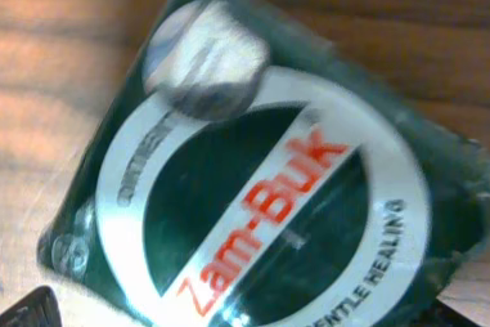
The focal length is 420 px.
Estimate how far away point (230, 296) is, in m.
0.067
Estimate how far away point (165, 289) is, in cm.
7.0
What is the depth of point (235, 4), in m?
0.061
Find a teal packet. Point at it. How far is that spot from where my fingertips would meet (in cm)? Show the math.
Where the fingertips would meet: pixel (203, 316), depth ~ 9.5 cm
Teal packet: pixel (278, 214), depth ~ 6.3 cm
Ahead = object depth - fingertip depth = 6.3 - 9.5 = -3.2 cm
Right of the fingertips ~ 1.1 cm
Down from the fingertips ~ -2.7 cm
Total distance = sqrt(ahead**2 + right**2 + down**2) = sqrt((-3.2)**2 + 1.1**2 + (-2.7)**2) = 4.3 cm
